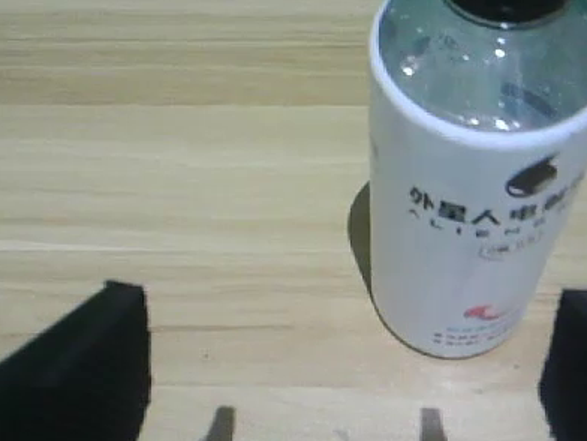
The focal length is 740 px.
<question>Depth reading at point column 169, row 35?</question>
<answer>I'd estimate 40.5 cm.</answer>
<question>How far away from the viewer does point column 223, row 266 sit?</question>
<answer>It's about 33.0 cm away.</answer>
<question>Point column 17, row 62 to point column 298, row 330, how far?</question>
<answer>They're about 22.0 cm apart.</answer>
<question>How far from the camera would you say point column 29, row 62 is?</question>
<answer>40.4 cm from the camera.</answer>
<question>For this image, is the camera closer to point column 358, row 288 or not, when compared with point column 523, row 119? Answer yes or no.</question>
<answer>no</answer>
